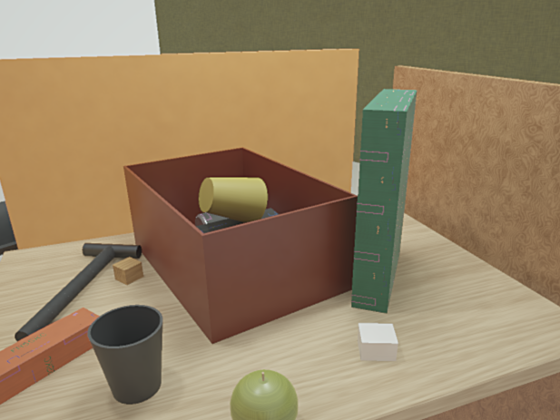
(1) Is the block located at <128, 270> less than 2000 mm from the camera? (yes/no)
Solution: Yes
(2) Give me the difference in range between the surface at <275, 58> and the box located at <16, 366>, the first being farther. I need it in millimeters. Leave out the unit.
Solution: 582
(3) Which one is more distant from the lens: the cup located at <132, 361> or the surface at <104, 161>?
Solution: surface at <104, 161>
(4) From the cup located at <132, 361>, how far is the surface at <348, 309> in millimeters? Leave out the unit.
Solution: 341
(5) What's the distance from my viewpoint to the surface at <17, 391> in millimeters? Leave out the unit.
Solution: 544
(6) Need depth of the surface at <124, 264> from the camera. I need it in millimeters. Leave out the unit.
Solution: 787
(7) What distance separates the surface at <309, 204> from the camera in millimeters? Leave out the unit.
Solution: 805
